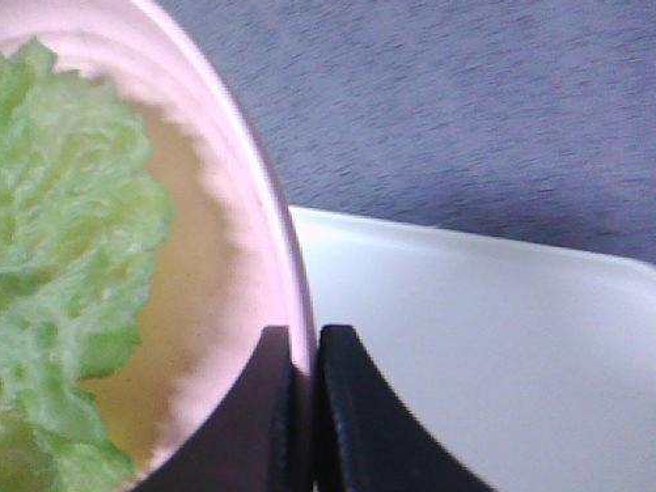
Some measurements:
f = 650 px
Question: Ranking point (102, 482) and point (557, 360) by distance from the camera, which comes out farther?
Answer: point (557, 360)

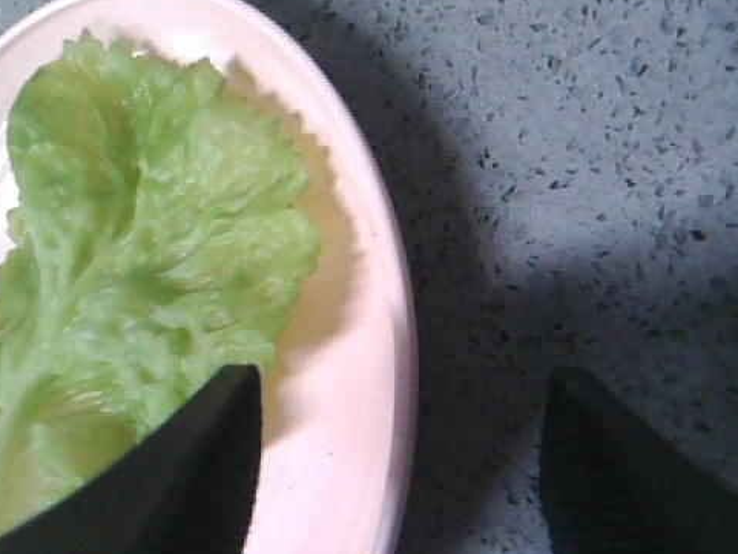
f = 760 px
Question: Ranking point (563, 187) and point (39, 181) by distance from the camera, which comes out farther?
Answer: point (39, 181)

